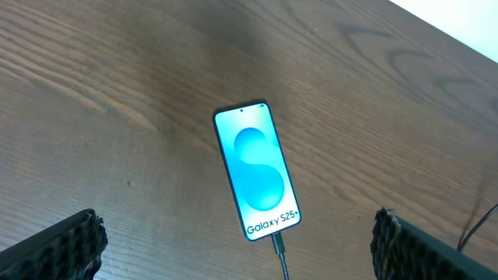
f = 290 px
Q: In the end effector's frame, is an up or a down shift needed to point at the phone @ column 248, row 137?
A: down
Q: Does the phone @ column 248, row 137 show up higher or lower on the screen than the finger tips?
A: higher
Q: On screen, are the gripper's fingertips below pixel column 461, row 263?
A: no
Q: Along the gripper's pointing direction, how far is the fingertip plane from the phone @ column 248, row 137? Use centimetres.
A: about 24.8 centimetres
